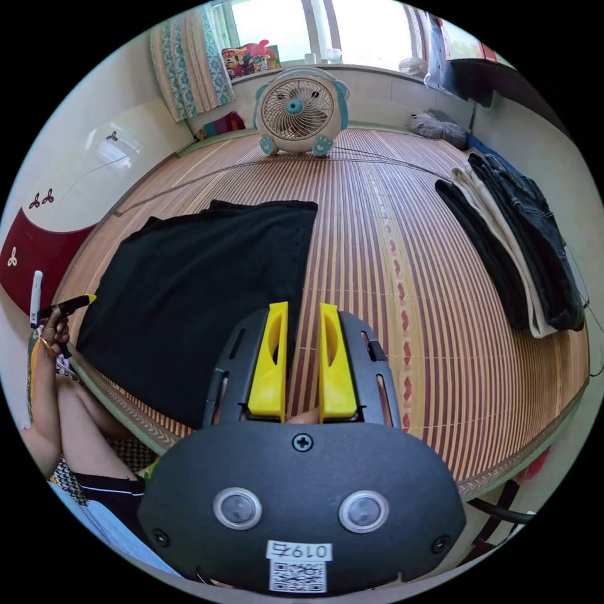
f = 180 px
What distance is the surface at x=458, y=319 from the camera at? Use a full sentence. Looking through the camera, the surface at x=458, y=319 is about 271 mm away.
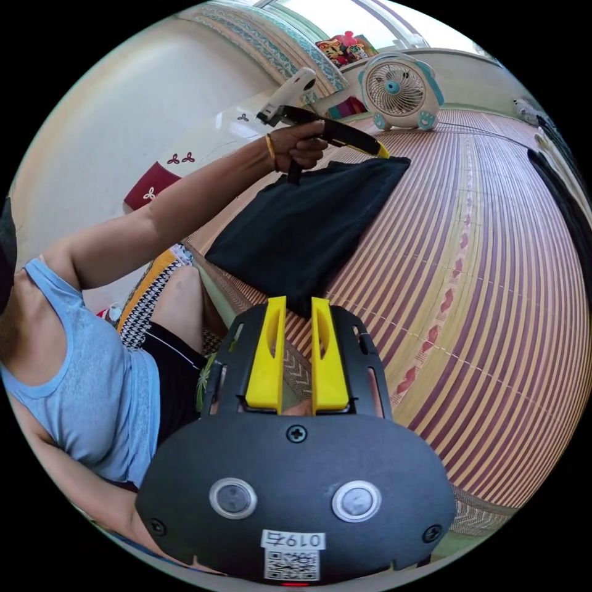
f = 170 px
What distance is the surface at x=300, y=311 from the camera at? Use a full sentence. Looking through the camera, the surface at x=300, y=311 is about 332 mm away.
